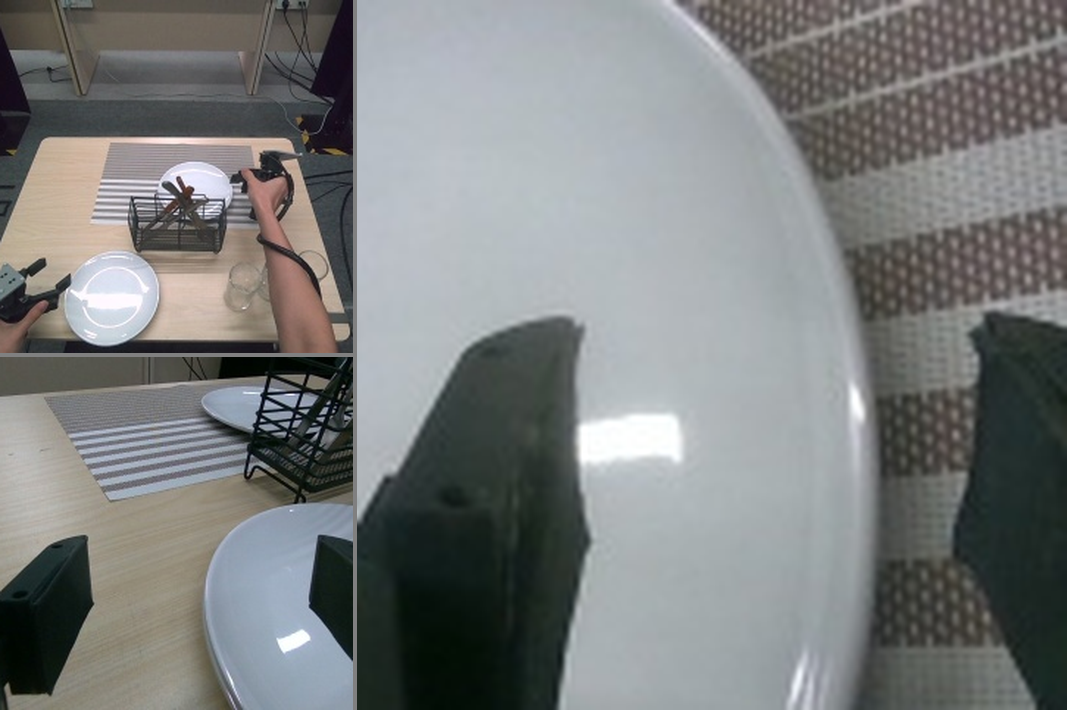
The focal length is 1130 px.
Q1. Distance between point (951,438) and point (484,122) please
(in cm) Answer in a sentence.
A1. Point (484,122) lies at a distance from point (951,438) of about 10.5 cm.

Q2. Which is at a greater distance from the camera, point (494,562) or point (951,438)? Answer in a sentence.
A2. Comparing point (494,562) with point (951,438), the object at greater depth is point (951,438).

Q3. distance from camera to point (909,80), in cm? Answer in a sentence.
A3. Point (909,80) has a depth from the camera of 16.7 cm.

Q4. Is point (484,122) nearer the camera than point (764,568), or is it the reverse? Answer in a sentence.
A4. For point (484,122) versus point (764,568), closer to the camera is point (764,568).

